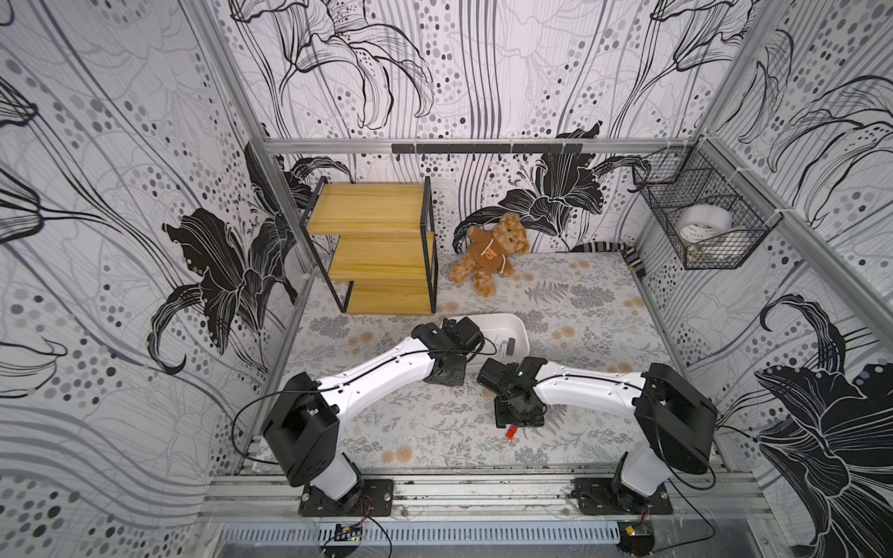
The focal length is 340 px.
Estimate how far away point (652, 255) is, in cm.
118.8
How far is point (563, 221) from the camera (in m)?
1.176
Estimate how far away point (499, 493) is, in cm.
76.4
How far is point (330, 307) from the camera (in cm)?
109.4
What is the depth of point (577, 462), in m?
0.802
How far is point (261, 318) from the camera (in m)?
0.979
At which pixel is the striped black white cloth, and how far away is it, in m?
(630, 254), 1.233 m
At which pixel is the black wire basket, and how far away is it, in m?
(696, 192), 0.917 m
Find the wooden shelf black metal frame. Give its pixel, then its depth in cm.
(377, 253), 101.5 cm
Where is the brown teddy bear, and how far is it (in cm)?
(490, 251), 112.0 cm
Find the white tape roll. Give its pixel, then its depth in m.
(693, 224), 0.792 m
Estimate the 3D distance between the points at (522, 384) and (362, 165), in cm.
77.2
